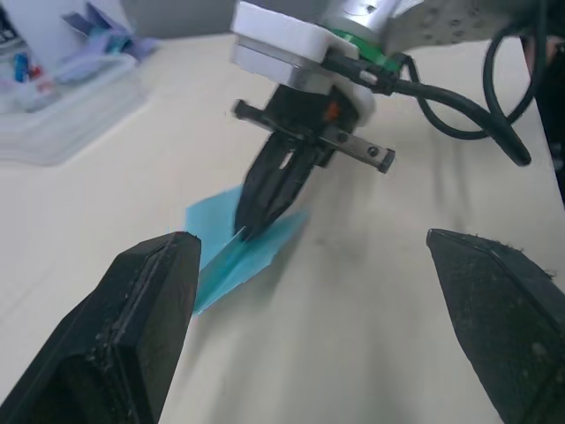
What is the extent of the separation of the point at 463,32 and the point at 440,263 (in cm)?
20.1

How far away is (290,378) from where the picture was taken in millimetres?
196

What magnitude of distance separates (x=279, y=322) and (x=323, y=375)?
0.145ft

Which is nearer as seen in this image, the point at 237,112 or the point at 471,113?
the point at 471,113

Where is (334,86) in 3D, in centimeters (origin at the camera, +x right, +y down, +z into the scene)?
(2.8, -6.9, 19.1)

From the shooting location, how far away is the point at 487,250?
0.07 metres

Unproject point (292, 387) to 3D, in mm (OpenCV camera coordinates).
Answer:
(5, 98, 193)

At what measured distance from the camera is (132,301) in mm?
61

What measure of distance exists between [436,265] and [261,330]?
5.82 inches

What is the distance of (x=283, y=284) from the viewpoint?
0.24 metres

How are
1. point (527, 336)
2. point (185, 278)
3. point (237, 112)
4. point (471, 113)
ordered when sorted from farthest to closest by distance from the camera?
point (237, 112) > point (471, 113) > point (185, 278) > point (527, 336)

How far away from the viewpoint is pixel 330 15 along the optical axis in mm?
212

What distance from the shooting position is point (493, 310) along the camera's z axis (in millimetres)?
71

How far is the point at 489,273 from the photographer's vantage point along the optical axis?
72mm

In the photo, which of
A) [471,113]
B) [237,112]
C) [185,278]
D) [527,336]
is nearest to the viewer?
[527,336]

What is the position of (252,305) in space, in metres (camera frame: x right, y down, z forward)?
(-0.020, 0.064, 0.237)

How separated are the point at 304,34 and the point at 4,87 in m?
0.69

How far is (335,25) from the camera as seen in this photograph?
20.8 cm

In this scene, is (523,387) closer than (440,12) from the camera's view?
Yes

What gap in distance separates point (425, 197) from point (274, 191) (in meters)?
0.14

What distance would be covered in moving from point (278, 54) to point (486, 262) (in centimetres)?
12.4

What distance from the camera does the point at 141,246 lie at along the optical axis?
0.08 metres

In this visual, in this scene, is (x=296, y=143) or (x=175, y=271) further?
(x=296, y=143)
